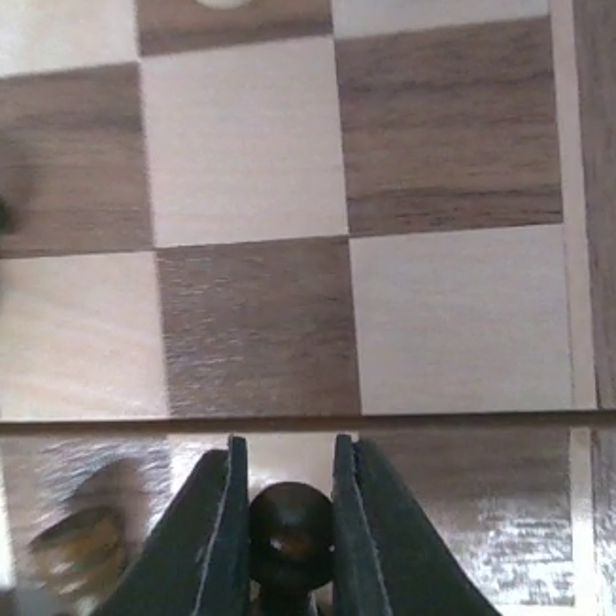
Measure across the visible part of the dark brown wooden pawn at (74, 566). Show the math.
Real size ≈ 1.3 cm
Opposite edges: (46, 586), (121, 536)
Size in the image = √((121 − 46)² + (586 − 536)²) = 90 px
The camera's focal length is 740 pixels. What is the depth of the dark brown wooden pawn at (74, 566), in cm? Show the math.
Depth = focal length × real size / size in the image = 740 × 1.3 / 90 = 10.7 cm
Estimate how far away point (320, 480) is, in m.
0.115
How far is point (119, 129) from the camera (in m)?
0.117
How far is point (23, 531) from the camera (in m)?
0.125
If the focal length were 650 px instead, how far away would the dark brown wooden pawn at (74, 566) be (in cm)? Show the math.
Depth = focal length × real size / size in the image = 650 × 1.3 / 90 = 9.4 cm
